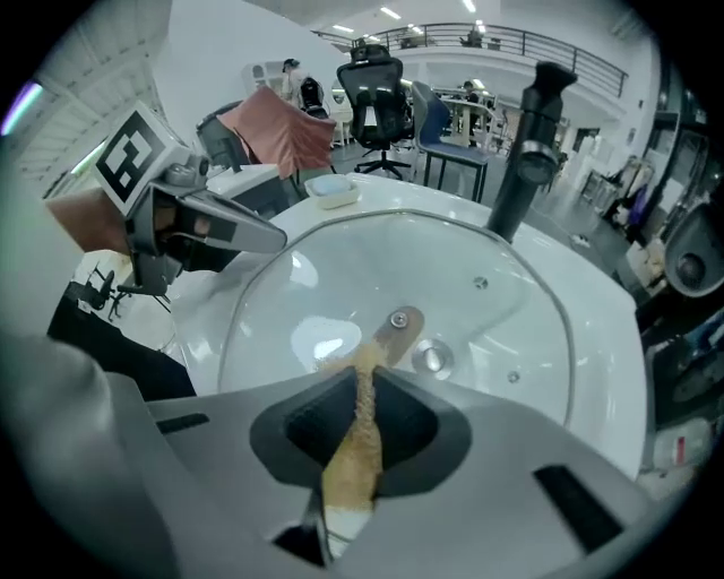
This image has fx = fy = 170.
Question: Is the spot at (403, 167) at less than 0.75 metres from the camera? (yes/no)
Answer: no

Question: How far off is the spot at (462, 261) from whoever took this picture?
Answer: 192 millimetres

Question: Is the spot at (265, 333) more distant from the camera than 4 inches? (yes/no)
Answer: yes

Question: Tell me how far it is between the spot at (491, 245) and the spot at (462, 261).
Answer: 43 millimetres

